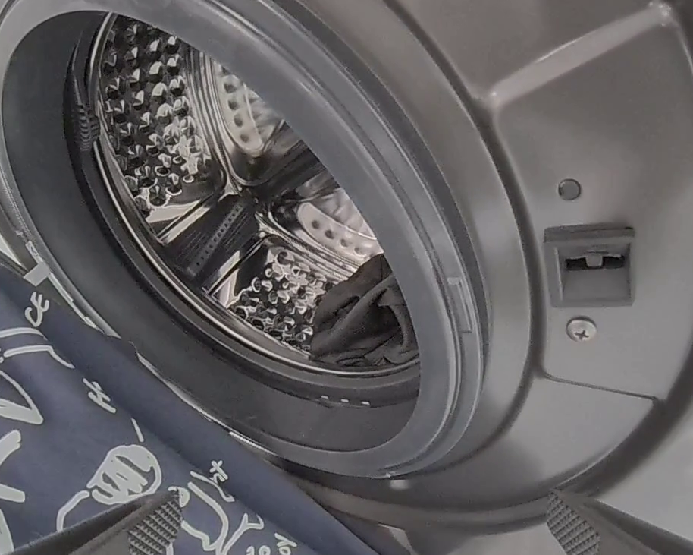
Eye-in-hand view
What distance is the spot at (101,29) from the camera at? Roughly is fine. Don't use digits.
nineteen centimetres

Work out which of the spot at (214,193) and the spot at (103,260) is closer to the camera.
the spot at (103,260)

Find out if the spot at (303,199) is farther than 80 centimetres from the camera
Write 1 for yes and 0 for no.
0

what depth is the spot at (622,536) at
Roughly is fine. Don't use digits.
six centimetres

What's the spatial distance between the spot at (101,29) and the spot at (103,260)? Roughly is fine. Don't use digits.
eighteen centimetres

